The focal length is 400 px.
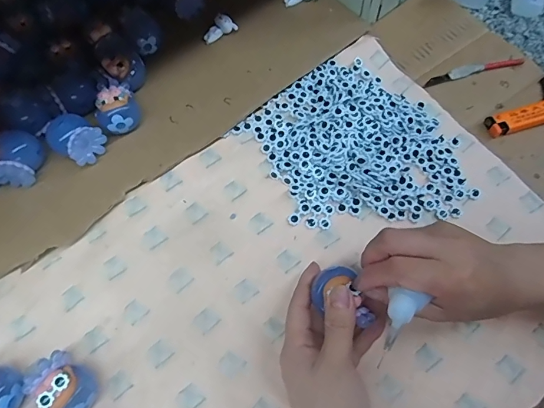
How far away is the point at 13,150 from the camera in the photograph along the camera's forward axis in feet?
1.20

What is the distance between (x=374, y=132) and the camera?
405 mm

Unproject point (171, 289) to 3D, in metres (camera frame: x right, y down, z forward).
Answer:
(-0.090, 0.077, 0.359)

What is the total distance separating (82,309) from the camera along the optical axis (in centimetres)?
35.1

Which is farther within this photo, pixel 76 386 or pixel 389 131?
pixel 389 131

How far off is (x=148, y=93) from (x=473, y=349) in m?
0.39

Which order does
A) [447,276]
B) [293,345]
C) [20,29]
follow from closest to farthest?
[447,276] → [293,345] → [20,29]

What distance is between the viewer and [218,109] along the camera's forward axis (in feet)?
1.38

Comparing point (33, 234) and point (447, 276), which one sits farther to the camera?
point (33, 234)

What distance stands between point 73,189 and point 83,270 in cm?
7.9

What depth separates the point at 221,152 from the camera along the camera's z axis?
41.3cm

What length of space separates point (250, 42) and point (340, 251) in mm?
258

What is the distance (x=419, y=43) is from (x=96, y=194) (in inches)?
15.37

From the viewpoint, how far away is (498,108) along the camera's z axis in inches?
17.04

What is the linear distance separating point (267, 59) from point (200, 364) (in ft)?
1.05

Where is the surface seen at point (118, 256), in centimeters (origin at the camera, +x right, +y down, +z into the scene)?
(-14.3, 4.8, 36.9)

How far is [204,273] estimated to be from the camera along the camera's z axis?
14.31 inches

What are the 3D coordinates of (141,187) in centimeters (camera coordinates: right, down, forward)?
(-12.8, -1.6, 39.2)

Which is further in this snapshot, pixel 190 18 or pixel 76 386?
pixel 190 18

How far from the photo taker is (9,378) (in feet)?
1.00

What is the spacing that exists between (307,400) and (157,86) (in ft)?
1.11

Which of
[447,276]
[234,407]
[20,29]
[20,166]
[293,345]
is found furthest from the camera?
[20,29]

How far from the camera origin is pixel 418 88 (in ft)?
1.44
